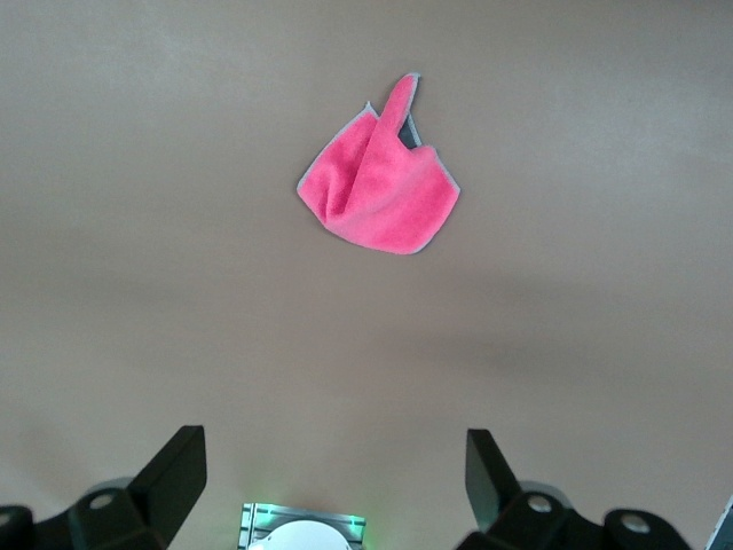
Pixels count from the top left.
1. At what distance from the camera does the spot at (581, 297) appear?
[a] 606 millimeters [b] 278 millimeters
[a]
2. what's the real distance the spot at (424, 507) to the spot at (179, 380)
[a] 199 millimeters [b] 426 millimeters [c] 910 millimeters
[b]
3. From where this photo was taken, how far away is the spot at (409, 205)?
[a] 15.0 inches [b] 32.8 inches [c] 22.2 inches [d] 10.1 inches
[c]
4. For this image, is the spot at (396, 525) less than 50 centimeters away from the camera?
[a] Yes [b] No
[b]
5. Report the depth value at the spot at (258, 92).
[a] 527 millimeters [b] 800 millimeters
[a]
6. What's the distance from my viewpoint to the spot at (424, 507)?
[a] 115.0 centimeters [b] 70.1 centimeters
[b]
